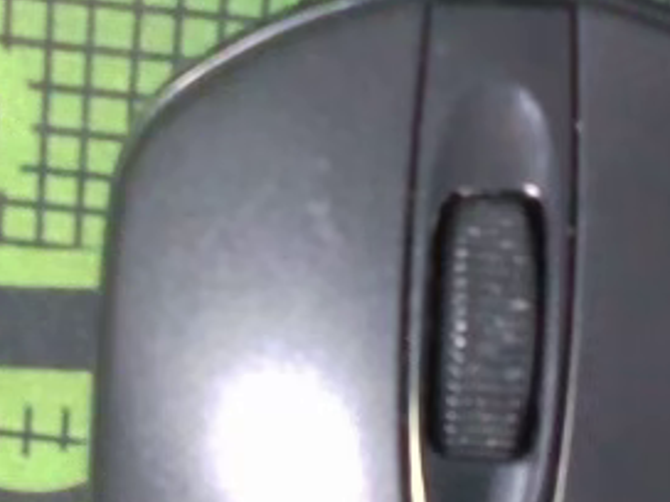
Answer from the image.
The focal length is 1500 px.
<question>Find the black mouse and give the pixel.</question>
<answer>(476, 451)</answer>
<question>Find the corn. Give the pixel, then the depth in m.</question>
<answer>can't see any corn</answer>
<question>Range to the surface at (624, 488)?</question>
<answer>0.109 m</answer>
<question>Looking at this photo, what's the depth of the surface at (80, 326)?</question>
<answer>0.137 m</answer>
